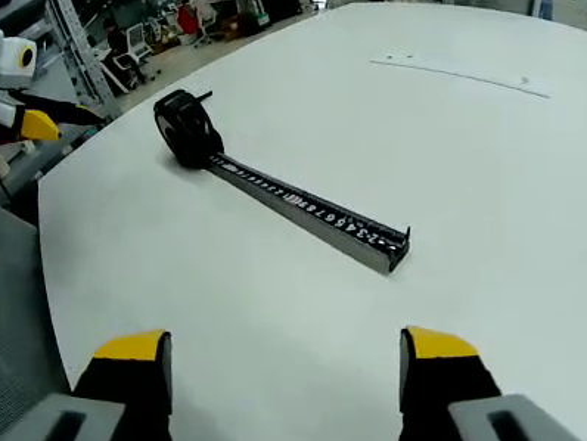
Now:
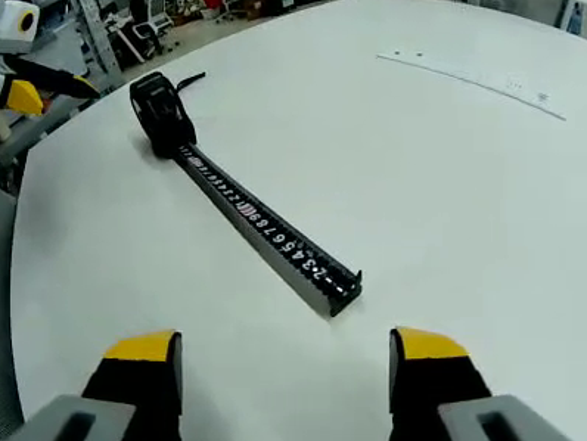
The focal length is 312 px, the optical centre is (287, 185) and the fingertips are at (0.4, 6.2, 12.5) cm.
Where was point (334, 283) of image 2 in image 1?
[387, 242]
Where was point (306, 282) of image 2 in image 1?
[363, 246]
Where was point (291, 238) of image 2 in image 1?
[340, 215]
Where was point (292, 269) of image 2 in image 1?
[350, 239]
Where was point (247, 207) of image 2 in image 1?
[293, 198]
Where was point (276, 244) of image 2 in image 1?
[330, 223]
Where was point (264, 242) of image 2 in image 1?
[318, 223]
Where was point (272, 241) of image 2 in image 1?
[326, 221]
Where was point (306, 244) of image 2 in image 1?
[354, 217]
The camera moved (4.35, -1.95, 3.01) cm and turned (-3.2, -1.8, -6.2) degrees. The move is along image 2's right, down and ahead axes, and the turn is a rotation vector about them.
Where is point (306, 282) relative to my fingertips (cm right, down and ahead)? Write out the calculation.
In image 1: (363, 246)
Lens distortion: small
Corrected for the turn = (363, 246) rotated by (3.2, 1.8, 6.2) degrees = (367, 237)
Parallax in x = 367 − 306 = 61 px
Pixels from centre = 367 − 287 = 80 px
Depth = (focal length × move right − pixels from centre × move ahead) / parallax = (312 × 4.35 − 80 × 3.01) / 61 = (1357.2 − 240.8) / 61 = 1116.4 / 61 = 18.3 cm
Right of the camera ≈ 1.1 cm
Down from the camera ≈ 6.0 cm
Offset = (right, down, depth) − fingertips = (1.1, 6.0, 18.3) − (0.4, 6.2, 12.5) = (0.7, -0.2, 5.8) cm
Between the fingers? no
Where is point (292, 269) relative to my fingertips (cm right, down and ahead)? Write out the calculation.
In image 1: (350, 239)
Lens distortion: small
Corrected for the turn = (350, 239) rotated by (3.2, 1.8, 6.2) degrees = (354, 229)
Parallax in x = 354 − 292 = 62 px
Pixels from centre = 354 − 287 = 67 px
Depth = (focal length × move right − pixels from centre × move ahead) / parallax = (312 × 4.35 − 67 × 3.01) / 62 = (1357.2 − 201.67) / 62 = 1155.53 / 62 = 18.6 cm
Right of the camera ≈ 0.3 cm
Down from the camera ≈ 5.2 cm
Offset = (right, down, depth) − fingertips = (0.3, 5.2, 18.6) − (0.4, 6.2, 12.5) = (-0.1, -1.0, 6.1) cm
Between the fingers? no
